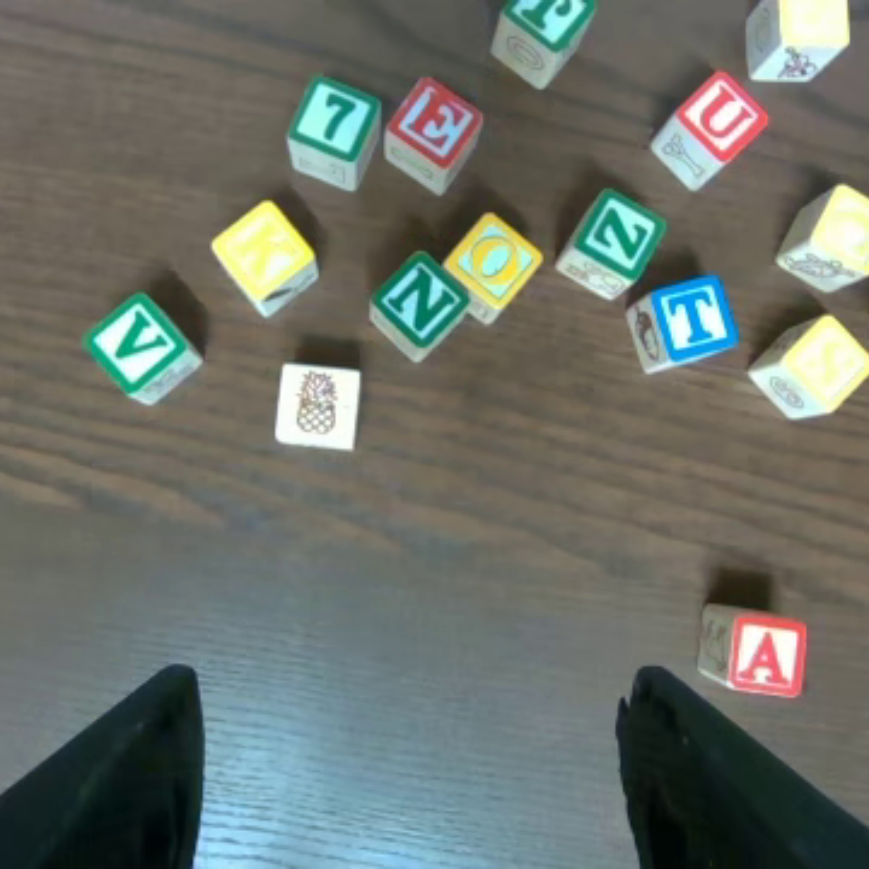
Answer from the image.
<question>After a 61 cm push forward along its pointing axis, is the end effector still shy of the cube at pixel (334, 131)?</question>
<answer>No</answer>
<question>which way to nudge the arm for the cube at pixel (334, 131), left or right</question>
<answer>Left</answer>
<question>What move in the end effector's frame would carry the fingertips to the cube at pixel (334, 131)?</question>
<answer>Left by 2.8 cm, up by 4.3 cm and forward by 26.2 cm</answer>
